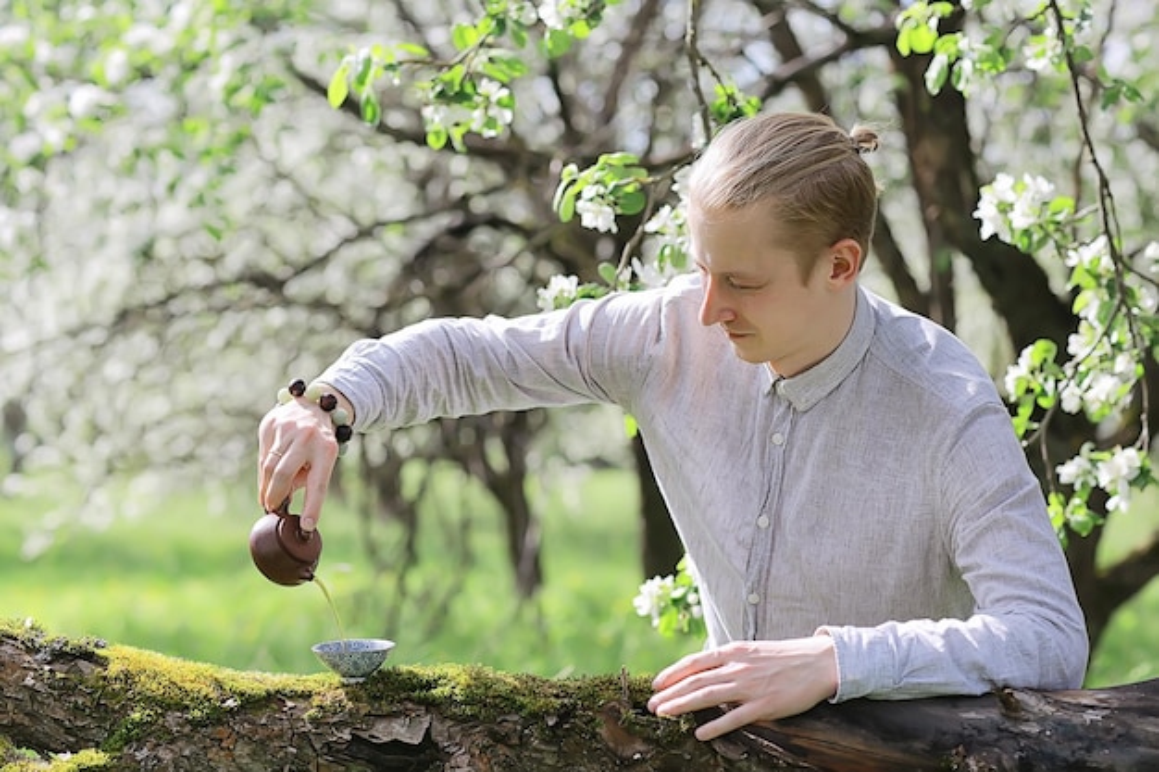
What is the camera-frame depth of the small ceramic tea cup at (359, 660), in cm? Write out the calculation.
Edges: (311, 649), (395, 644)
True size across the line of sight ≈ 11.7 cm
Size in pixels = sqrt((395 - 311)^2 + (649 - 644)^2) = 84 px
Focal length ≈ 1580 px
Distance = focal length * true size / size in pixels = 1580 * 11.7 / 84 = 220.1 cm
